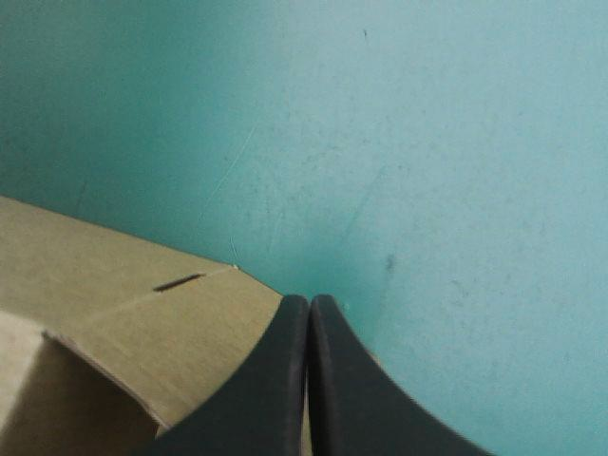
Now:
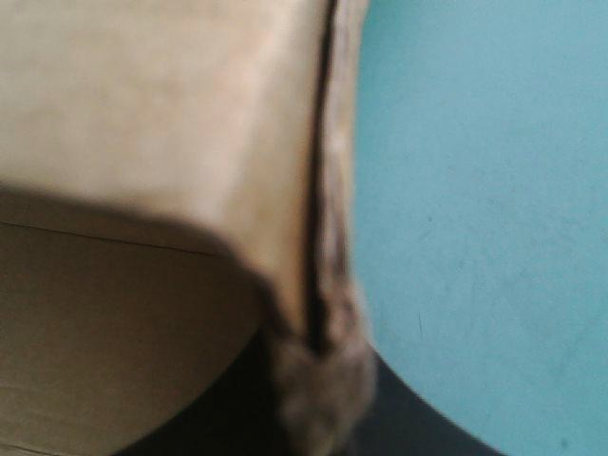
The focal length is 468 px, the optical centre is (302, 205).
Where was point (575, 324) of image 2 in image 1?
[348, 223]
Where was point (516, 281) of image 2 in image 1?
[302, 201]
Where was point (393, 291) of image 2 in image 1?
[210, 232]
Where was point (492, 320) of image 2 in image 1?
[287, 236]
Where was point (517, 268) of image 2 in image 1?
[302, 189]
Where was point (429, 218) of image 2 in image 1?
[229, 164]
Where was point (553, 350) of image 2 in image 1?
[333, 247]
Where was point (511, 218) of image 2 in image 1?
[294, 148]
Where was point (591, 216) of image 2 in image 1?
[356, 130]
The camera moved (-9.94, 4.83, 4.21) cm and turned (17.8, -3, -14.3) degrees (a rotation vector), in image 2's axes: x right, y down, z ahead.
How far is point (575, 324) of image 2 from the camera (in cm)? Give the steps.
Same point in image 1: (348, 223)
Lens distortion: small
With the camera's turn undone = (348, 223) rotated by (-17.8, 3, 14.3) degrees = (351, 390)
Shift in x = 351 − 575 = -224 px
Pixels from centre = 351 − 302 = 49 px
Depth = (focal length × move right − pixels from centre × move ahead) / shift = (468 × (-9.94) − 49 × 4.21) / (-224) = (-4651.92 − 206.29) / (-224) = -4858.21 / (-224) = 21.7 cm
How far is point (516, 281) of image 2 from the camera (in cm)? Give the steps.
Same point in image 1: (302, 201)
Lens distortion: small
With the camera's turn undone = (302, 201) rotated by (-17.8, 3, 14.3) degrees = (309, 353)
Shift in x = 309 − 516 = -207 px
Pixels from centre = 309 − 302 = 7 px
Depth = (focal length × move right − pixels from centre × move ahead) / shift = (468 × (-9.94) − 7 × 4.21) / (-207) = (-4651.92 − 29.47) / (-207) = -4681.39 / (-207) = 22.6 cm
